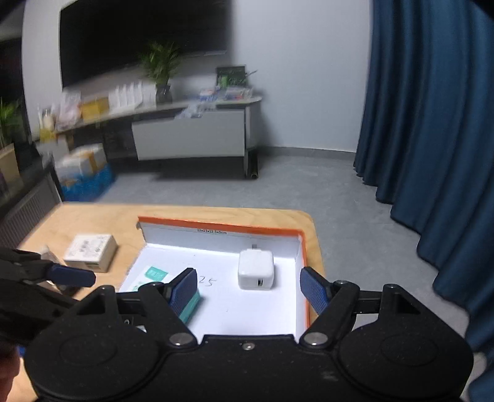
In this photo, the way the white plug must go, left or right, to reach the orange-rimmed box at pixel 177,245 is left.
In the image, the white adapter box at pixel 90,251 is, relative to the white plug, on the left.
